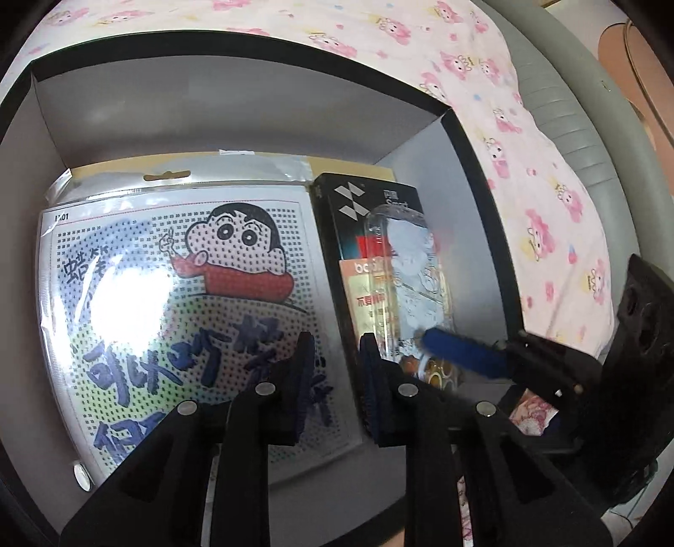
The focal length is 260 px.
Query: Is there a pink-patterned bed in this image? (Y/N)
Result: Y.
Query: Tell me how far into the scene the spot at (394, 156) sits, measured from the camera.
Result: 20.3 centimetres.
Query: How far is the black box at (357, 219) from where the picture was taken?
Result: 15.9 centimetres.
Query: Could you estimate how far the cartoon bead-board packet at (177, 303) is from the camera?
Result: 10.4 centimetres.
